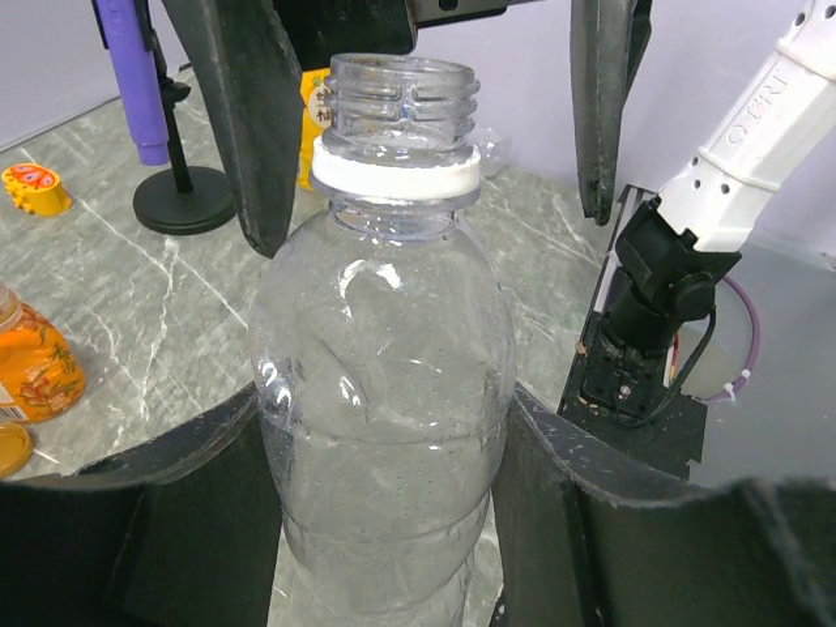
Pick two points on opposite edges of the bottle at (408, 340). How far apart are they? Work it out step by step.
True size ≈ 5.2 cm
Opposite edges: (251, 340), (512, 340)
Apparent size = 512 - 251 = 261 px
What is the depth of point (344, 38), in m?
0.162
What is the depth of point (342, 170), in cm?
8.5
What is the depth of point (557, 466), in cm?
7.9
